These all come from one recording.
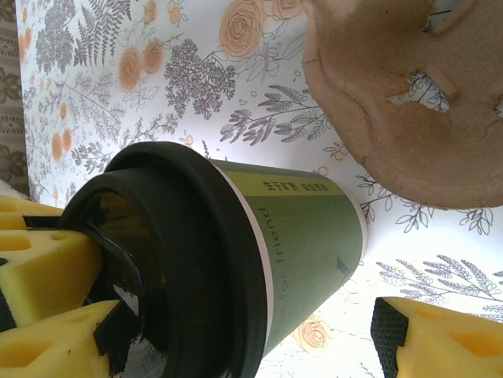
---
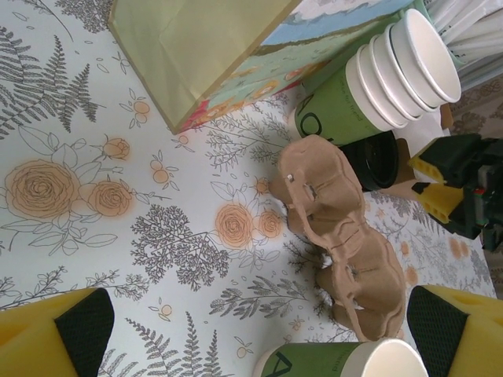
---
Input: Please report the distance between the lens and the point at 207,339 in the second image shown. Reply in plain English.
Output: 9.2 inches.
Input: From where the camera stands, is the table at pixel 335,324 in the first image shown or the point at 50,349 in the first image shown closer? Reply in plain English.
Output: Going with the point at 50,349 in the first image shown.
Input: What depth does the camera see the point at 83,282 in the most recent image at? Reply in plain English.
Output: Maybe 7.7 inches.
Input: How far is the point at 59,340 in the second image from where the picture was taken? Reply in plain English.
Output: 2.8 inches.
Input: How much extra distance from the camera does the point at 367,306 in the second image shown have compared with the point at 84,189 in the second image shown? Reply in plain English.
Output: The gap is 4.5 inches.
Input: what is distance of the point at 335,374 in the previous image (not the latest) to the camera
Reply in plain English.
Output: About 7.5 inches.
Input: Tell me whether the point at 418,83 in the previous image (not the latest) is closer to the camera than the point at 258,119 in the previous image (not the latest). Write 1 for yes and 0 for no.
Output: 1
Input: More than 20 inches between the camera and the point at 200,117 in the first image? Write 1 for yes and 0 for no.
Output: 0
